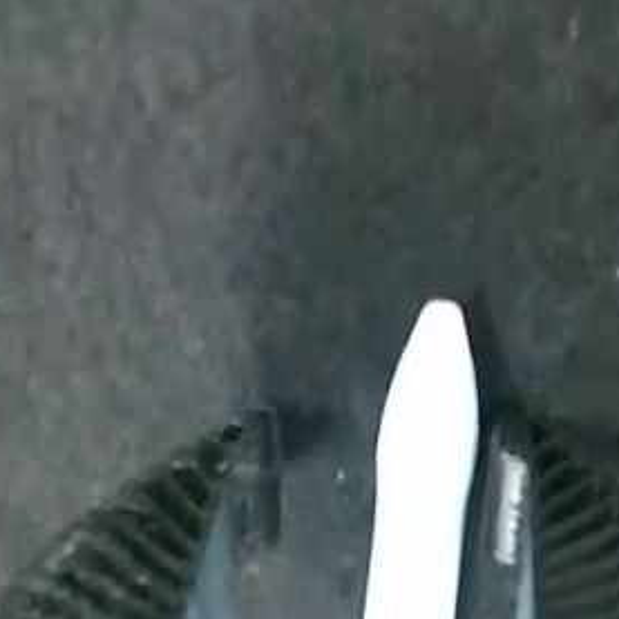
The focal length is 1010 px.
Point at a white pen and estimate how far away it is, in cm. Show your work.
Pixel: (421, 519)
Edge pixels: (369, 574), (456, 581)
Span in pixels = sqrt((456 - 369)^2 + (581 - 574)^2) = 87 px
Actual span ≈ 1.1 cm
Depth = focal length * actual span / span in pixels = 1010 * 1.1 / 87 = 12.8 cm
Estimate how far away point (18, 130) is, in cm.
10.6
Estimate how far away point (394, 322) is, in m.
0.114
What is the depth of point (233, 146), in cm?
10.5
